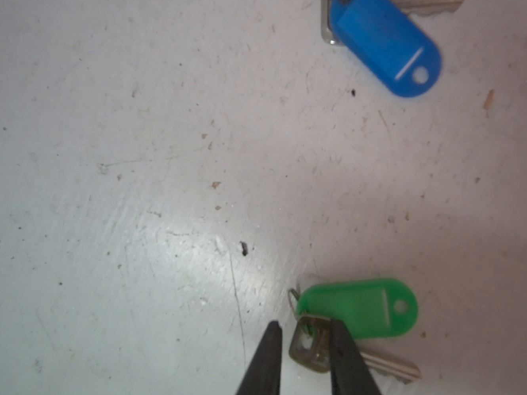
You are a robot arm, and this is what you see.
> If the photo were a map with north at the top, would the green-tagged key at pixel (361, 309) be north of the blue-tagged key at pixel (384, 39)?
no
> If the robot must leave behind whichever item appears nearer the top of the photo, which of the blue-tagged key at pixel (384, 39) or the green-tagged key at pixel (361, 309) does it take?
the green-tagged key
